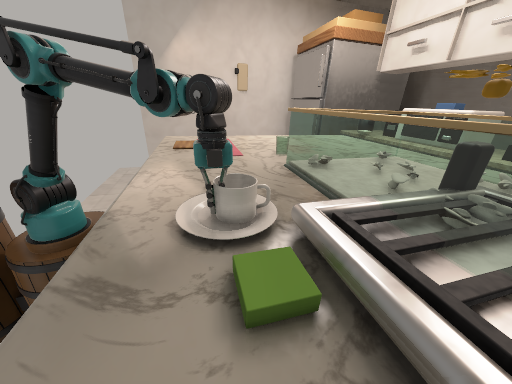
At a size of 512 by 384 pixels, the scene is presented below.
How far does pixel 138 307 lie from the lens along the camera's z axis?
0.985ft

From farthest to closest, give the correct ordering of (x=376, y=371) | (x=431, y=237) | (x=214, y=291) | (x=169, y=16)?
(x=169, y=16) > (x=431, y=237) > (x=214, y=291) > (x=376, y=371)

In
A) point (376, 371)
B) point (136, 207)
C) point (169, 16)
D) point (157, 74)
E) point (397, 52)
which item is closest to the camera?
point (376, 371)

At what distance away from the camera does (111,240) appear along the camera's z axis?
17.28 inches

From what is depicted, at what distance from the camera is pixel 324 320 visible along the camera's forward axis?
292 mm

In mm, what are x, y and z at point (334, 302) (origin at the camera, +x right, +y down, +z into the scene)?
(121, 171, 319)

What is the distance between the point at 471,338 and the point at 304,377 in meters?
0.18

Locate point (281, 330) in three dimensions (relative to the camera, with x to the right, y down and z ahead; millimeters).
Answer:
(34, 186, 277)

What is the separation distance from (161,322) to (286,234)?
293mm

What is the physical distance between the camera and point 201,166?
45.4 centimetres

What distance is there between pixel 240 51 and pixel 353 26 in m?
1.82

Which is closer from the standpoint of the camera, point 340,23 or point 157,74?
point 157,74

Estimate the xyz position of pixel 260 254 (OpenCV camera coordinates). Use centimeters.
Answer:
(0.8, 11.0, 36.2)

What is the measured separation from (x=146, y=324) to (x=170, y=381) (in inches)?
3.25

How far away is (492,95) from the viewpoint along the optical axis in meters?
0.68

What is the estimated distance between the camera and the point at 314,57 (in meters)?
3.15

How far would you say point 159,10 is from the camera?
3.15 meters

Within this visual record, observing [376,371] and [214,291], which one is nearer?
[376,371]

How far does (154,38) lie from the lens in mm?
3261

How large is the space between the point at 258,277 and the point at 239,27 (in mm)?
4331

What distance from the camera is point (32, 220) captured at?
69.8 cm

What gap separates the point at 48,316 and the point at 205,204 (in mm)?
360

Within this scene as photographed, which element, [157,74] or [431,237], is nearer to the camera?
[431,237]
